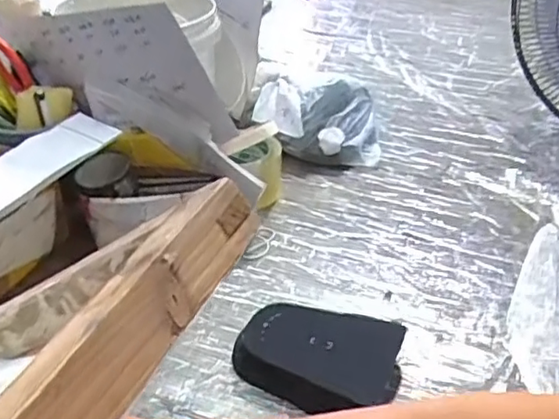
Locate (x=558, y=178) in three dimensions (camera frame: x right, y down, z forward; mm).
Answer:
(376, -42, 817)

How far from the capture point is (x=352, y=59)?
3.747ft

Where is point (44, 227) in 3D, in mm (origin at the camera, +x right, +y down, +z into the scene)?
(-251, 20, 674)

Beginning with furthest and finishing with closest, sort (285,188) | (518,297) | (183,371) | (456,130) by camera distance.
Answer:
(456,130) → (285,188) → (518,297) → (183,371)

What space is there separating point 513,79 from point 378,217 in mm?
504

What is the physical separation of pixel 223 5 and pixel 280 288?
42.7 cm

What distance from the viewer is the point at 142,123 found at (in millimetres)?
697

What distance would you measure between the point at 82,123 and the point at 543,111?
0.710 meters

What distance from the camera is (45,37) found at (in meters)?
0.719

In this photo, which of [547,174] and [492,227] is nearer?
[492,227]

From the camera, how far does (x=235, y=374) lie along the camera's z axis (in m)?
0.559

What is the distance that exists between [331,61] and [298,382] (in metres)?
0.776

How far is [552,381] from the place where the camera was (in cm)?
53.7

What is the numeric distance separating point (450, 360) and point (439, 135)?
446mm

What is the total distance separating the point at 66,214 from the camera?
2.321 ft

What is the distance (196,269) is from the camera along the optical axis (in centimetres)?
26.9

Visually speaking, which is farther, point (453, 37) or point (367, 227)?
point (453, 37)

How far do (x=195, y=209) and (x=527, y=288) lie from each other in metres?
0.470

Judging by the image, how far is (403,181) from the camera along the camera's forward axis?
82.1cm

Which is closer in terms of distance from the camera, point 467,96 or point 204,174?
point 204,174

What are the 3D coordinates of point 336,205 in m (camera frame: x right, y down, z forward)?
(0.072, -0.004, 0.779)

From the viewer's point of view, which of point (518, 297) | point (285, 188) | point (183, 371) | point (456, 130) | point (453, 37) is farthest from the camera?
point (453, 37)

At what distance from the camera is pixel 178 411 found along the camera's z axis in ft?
1.733
